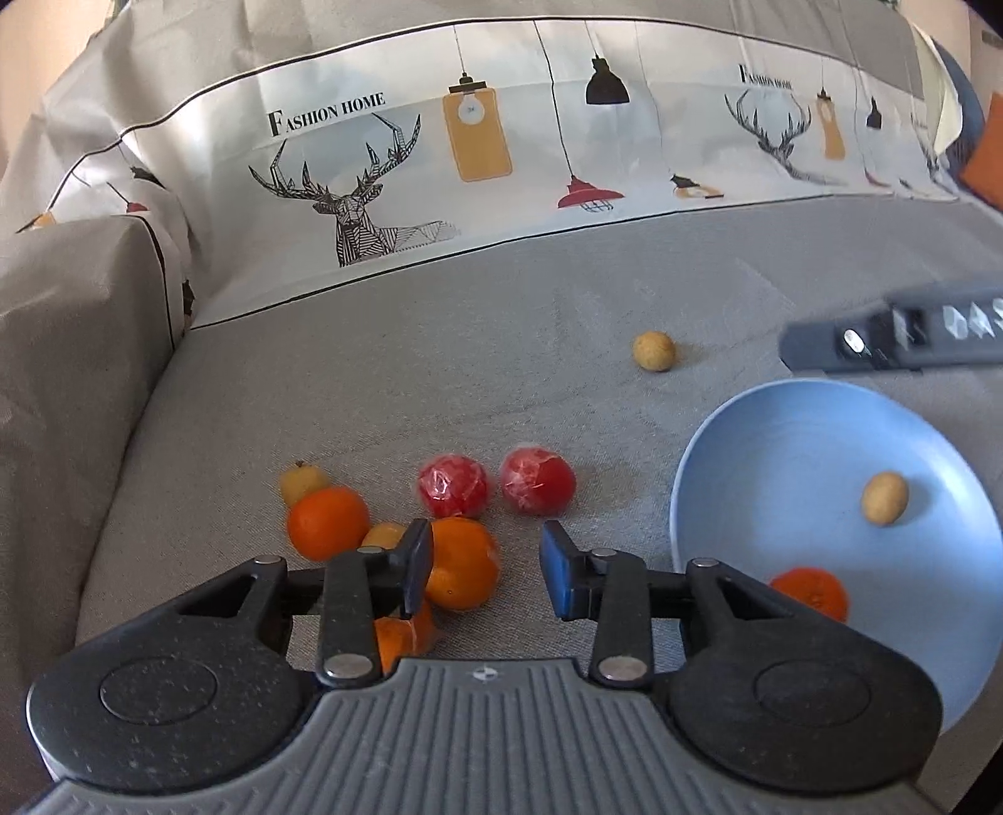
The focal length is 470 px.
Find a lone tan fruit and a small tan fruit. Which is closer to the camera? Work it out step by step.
Lone tan fruit: pixel (654, 352), depth: about 26.8 cm
Small tan fruit: pixel (884, 497), depth: about 16.1 cm
Compare the depths: 16.1 < 26.8
Closer to the camera: small tan fruit
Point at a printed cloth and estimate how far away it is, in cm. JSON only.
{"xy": [502, 145], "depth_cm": 45.5}
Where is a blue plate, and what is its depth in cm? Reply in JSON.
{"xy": [784, 439], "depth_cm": 21.4}
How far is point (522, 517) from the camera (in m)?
0.215
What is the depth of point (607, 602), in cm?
8.0
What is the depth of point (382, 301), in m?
0.362
